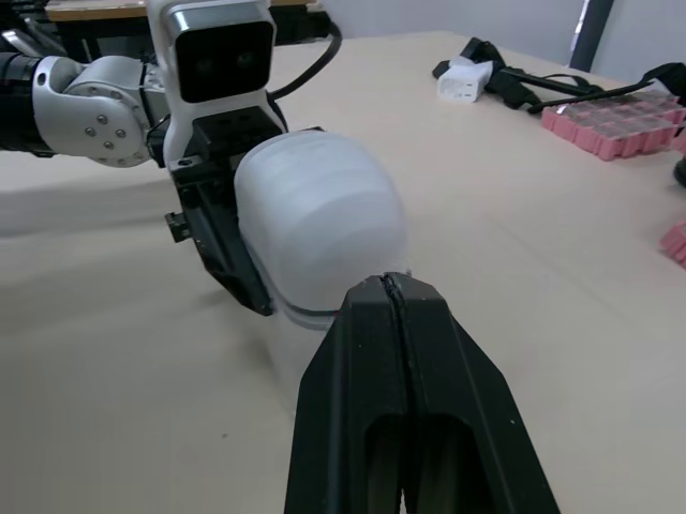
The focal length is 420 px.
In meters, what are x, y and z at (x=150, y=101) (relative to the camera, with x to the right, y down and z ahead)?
(-0.111, -0.090, 0.238)

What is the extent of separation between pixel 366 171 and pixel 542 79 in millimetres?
456

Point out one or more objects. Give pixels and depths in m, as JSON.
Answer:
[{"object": "case", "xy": [316, 225], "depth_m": 0.116}]

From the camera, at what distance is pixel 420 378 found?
0.062 meters

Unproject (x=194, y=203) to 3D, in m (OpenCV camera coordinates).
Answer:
(-0.065, -0.023, 0.181)

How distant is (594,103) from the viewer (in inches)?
17.14

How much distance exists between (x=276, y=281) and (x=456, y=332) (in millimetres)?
73

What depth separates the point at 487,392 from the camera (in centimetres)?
6.3

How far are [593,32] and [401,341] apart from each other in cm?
105.8

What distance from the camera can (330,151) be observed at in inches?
5.23

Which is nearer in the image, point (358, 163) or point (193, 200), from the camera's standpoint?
point (358, 163)

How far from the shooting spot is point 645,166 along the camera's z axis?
1.217 ft

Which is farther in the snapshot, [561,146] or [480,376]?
[561,146]

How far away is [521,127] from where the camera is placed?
437 millimetres

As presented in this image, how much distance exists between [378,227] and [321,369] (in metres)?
0.060

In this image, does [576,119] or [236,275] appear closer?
[236,275]

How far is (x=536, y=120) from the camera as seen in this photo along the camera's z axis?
45.2 centimetres

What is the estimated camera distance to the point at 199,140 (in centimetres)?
18.9
